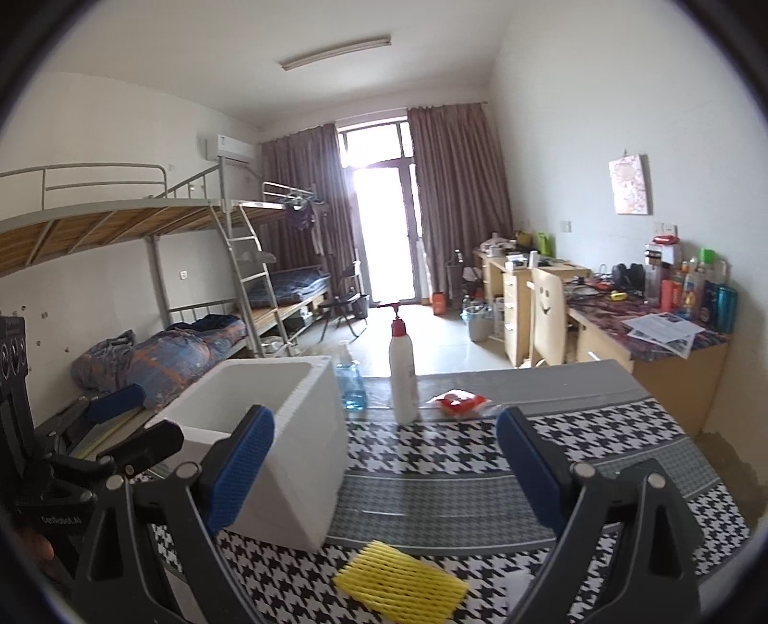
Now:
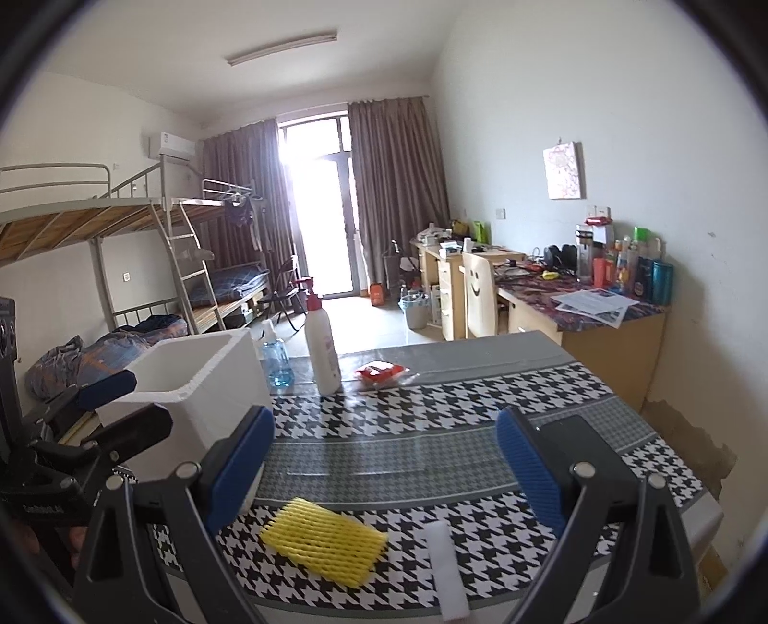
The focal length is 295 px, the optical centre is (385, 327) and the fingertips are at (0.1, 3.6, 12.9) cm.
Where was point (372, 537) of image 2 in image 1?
[453, 585]
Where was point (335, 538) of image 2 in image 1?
[414, 586]
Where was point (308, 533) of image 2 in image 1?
[386, 579]
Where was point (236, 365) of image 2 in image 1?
[319, 399]
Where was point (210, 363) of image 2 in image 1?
[292, 399]
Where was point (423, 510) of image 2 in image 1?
[504, 557]
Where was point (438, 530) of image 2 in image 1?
[518, 579]
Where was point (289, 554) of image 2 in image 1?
[364, 600]
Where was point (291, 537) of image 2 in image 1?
[368, 583]
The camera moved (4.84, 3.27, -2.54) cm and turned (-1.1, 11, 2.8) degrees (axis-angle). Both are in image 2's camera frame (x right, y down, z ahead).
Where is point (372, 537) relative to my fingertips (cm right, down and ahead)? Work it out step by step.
Same point in image 1: (453, 585)
Lens distortion: too large to triangulate
Estimated depth ≈ 22.0 cm
Right of the camera ≈ -1.1 cm
Down from the camera ≈ 19.3 cm
From the fingertips = (right, down, depth) - fingertips = (-1.1, 19.3, 22.0) - (0.1, 3.6, 12.9) = (-1.2, 15.7, 9.1) cm
Is that point where the fingertips would close? no
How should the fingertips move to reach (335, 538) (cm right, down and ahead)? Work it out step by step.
Same point in image 1: (414, 586)
Lens distortion: too large to triangulate
Estimated depth ≈ 22.1 cm
Right of the camera ≈ -4.7 cm
Down from the camera ≈ 19.7 cm
From the fingertips = (right, down, depth) - fingertips = (-4.7, 19.7, 22.1) - (0.1, 3.6, 12.9) = (-4.8, 16.1, 9.2) cm
Is that point where the fingertips would close? no
